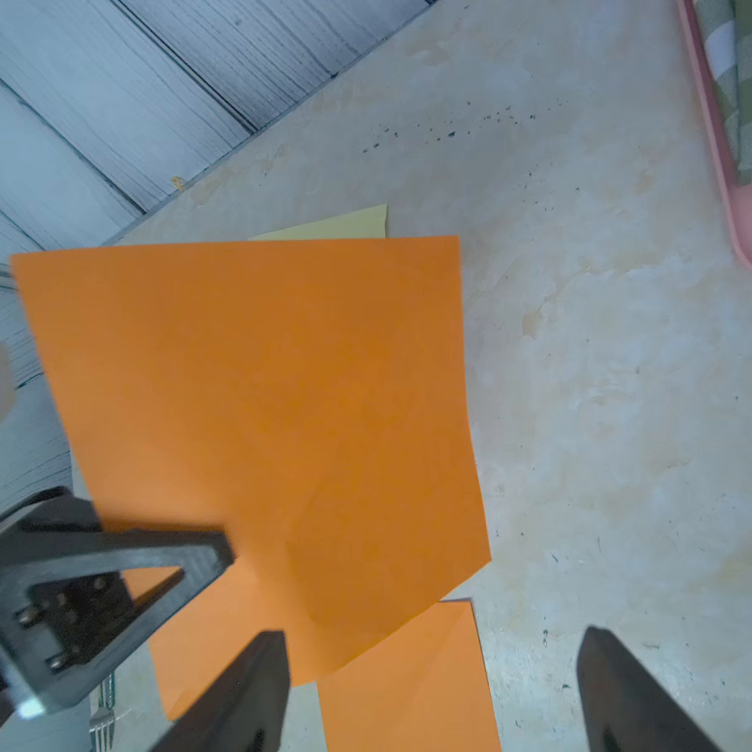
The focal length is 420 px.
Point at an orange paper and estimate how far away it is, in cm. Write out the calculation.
Location: (258, 371)
Endpoints: (88, 486), (471, 448)
Size in the image = sqrt((471 - 88)^2 + (486 - 448)^2) = 385 px
Actual size ≈ 15.3 cm
Depth = focal length * actual size / size in the image = 420 * 15.3 / 385 = 16.7 cm
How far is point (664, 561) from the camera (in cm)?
28.1
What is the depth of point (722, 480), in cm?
26.7
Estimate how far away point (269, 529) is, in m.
0.164
